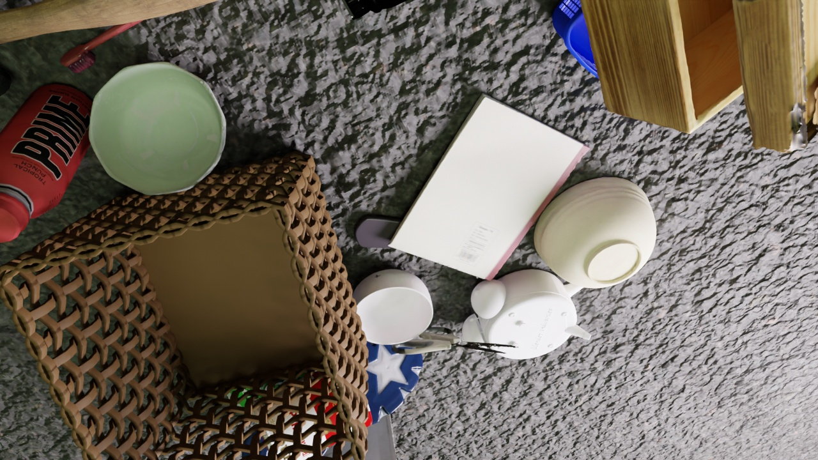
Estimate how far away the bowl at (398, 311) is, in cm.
74.5
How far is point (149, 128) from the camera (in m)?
0.512
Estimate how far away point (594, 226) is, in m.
0.679
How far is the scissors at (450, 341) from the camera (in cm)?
74.8
